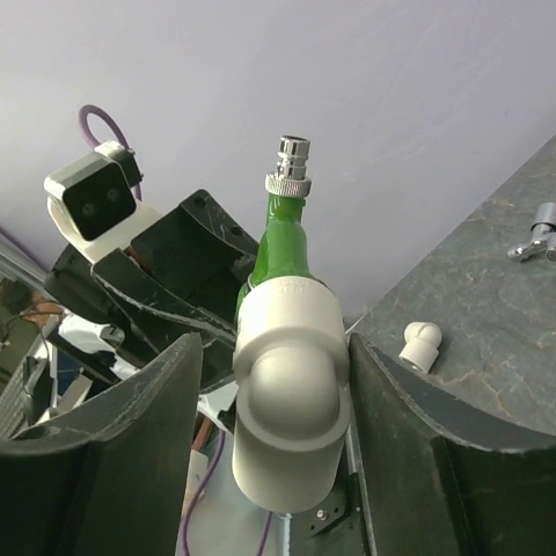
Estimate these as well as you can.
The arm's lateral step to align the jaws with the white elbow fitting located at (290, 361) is 0.4 centimetres to the right.
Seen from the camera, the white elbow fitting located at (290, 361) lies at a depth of 13.1 centimetres.
